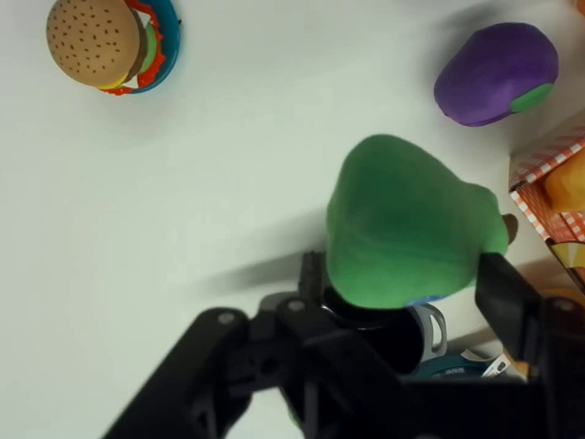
The purple eggplant near column 495, row 74 appears at a camera distance of 30.5 cm.
The range from the camera to the grn pear-shaped toy near column 404, row 219 is 14.3 cm.
The image puts the burger near column 94, row 42 at a depth of 32.6 cm.
